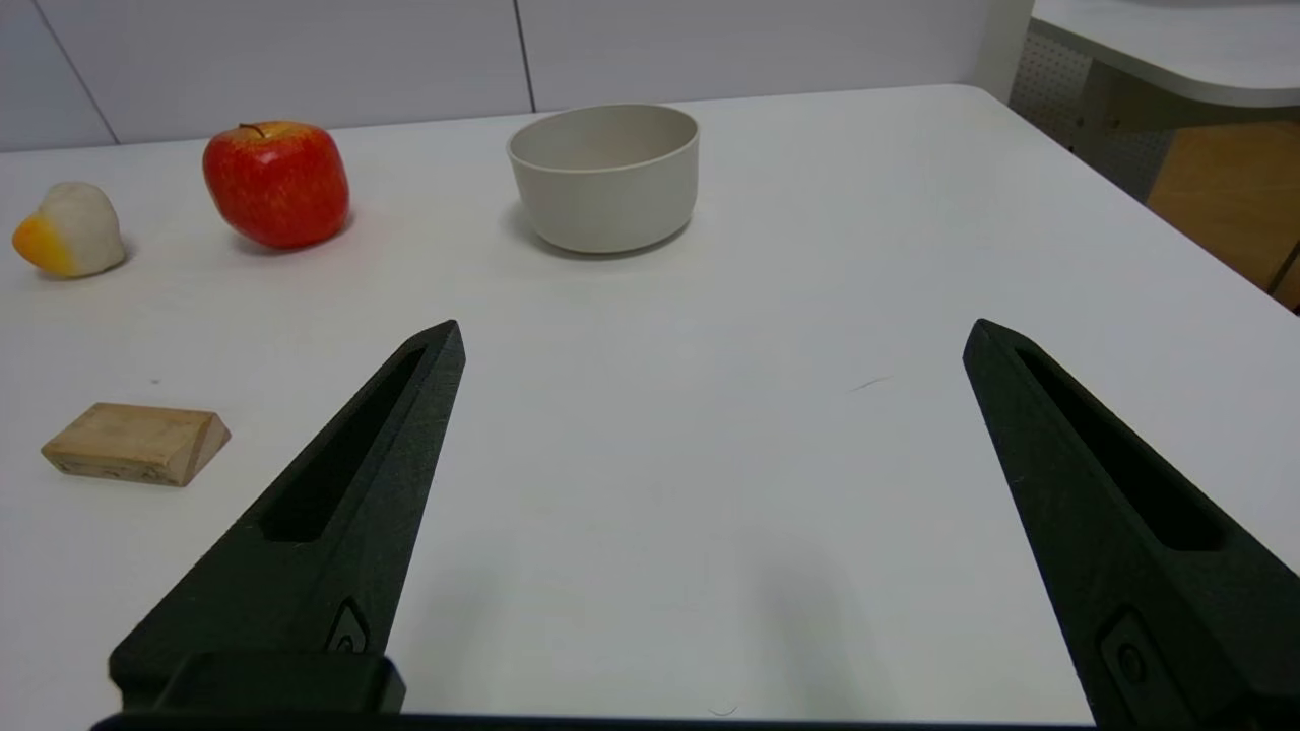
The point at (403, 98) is 21 mm above the work surface.
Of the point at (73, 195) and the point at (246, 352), the point at (246, 352) is lower.
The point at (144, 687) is 132 mm above the work surface.
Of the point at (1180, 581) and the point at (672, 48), the point at (672, 48) is lower.
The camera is 187 mm above the work surface.
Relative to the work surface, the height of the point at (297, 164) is 53 mm.
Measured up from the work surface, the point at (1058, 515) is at 114 mm.
